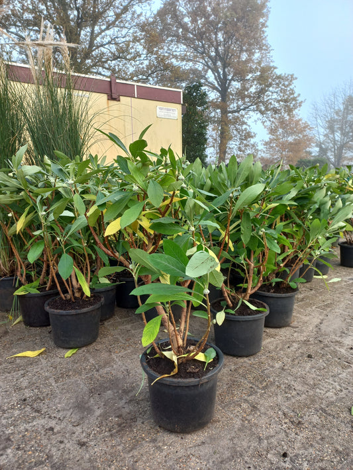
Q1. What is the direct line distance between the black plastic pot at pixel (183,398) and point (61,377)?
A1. 56cm

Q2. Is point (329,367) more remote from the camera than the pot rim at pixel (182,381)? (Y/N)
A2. Y

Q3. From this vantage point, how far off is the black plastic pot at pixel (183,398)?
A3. 145cm

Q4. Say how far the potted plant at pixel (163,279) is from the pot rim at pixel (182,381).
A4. 36cm

